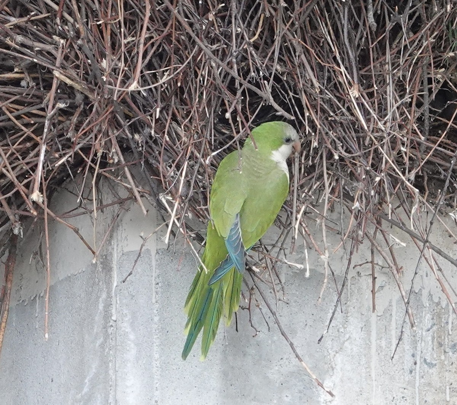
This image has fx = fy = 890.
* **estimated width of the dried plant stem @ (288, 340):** 4 mm
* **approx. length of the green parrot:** 285 mm
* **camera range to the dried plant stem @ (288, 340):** 985 mm
